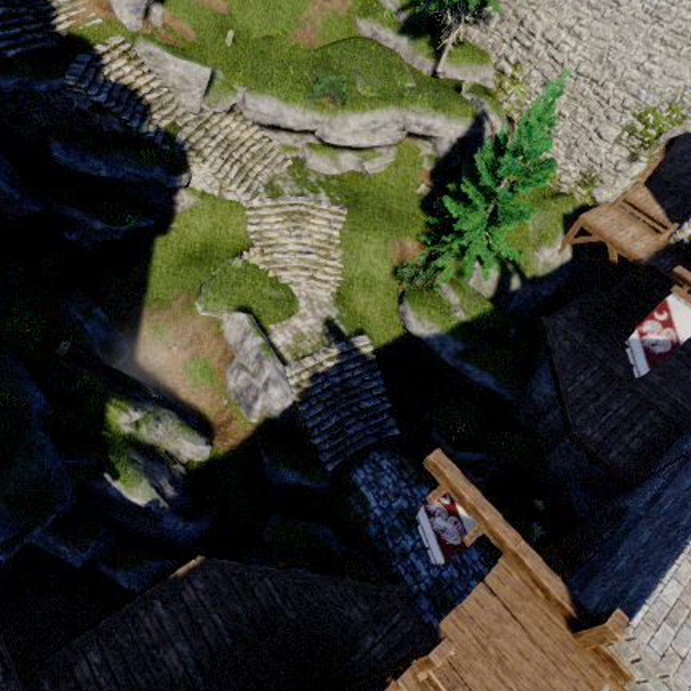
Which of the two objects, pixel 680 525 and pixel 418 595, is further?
pixel 418 595

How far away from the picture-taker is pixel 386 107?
2195 centimetres

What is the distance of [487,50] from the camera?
83.8ft

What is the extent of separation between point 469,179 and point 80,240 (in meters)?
15.5

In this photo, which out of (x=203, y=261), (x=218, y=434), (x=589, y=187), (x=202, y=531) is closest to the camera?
(x=202, y=531)

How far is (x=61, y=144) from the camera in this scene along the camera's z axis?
18.0 metres

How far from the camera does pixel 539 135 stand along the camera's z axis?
18.2 meters

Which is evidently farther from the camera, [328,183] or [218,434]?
[328,183]

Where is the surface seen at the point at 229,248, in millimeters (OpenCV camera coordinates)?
(-4901, -4031, 20949)

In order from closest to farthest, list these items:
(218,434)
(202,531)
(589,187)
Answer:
(202,531) < (218,434) < (589,187)

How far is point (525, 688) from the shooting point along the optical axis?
7.23 meters

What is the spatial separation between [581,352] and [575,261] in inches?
290

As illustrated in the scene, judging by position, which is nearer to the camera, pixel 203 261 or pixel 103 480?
pixel 103 480

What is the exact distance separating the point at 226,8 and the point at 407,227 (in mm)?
12653

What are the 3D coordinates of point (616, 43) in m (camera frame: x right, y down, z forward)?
(11.22, -12.63, 22.30)

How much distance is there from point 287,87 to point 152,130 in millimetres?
6328

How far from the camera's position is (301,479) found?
18037mm

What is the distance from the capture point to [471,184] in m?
20.6

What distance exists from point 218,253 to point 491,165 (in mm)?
11160

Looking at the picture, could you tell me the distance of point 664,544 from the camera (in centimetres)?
887

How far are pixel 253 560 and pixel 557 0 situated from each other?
26.1 m

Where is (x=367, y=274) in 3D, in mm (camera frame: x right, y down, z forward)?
(814, -3003, 21660)

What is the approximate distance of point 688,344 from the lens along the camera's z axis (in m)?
22.8
